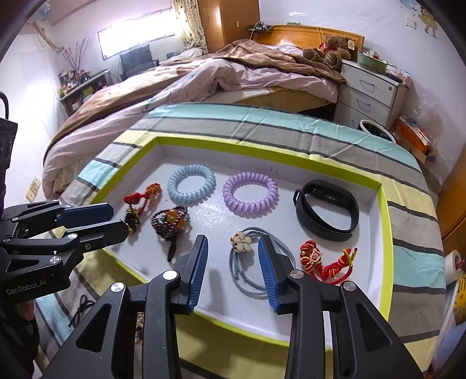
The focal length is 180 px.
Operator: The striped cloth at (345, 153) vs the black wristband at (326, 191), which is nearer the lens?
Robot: The black wristband.
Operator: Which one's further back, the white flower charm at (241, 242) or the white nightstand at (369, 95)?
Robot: The white nightstand.
